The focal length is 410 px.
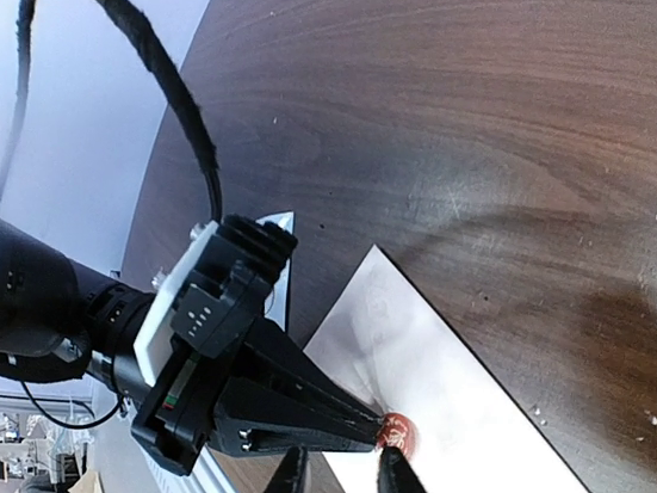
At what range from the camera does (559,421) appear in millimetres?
130

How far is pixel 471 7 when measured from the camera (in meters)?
0.193

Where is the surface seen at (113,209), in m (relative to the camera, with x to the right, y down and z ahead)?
(-0.365, -0.063, 0.621)

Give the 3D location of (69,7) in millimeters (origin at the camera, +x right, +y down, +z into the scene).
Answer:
(-420, -384, 482)

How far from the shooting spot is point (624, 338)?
0.391ft

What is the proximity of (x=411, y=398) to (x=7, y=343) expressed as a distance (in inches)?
7.28

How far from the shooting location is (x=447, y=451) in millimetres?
162

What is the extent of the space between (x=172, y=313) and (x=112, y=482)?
65.0 centimetres

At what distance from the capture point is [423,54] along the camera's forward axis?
21.5 cm

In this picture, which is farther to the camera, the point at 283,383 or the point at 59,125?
the point at 59,125

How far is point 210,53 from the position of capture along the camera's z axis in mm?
489

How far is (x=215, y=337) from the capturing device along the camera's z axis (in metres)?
0.127

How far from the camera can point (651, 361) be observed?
0.109 metres

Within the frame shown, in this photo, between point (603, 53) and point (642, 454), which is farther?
point (603, 53)

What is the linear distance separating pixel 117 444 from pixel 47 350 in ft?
1.643

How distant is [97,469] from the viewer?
637 millimetres

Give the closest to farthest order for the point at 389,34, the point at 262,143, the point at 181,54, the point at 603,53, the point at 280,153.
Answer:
1. the point at 603,53
2. the point at 389,34
3. the point at 280,153
4. the point at 262,143
5. the point at 181,54

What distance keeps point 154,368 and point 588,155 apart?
0.200m

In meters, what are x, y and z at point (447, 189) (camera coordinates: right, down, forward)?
(0.058, -0.028, 0.190)

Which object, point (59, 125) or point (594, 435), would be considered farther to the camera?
point (59, 125)

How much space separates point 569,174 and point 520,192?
0.024 m

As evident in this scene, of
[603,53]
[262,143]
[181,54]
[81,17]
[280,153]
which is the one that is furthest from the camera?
[181,54]

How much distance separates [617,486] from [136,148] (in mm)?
718
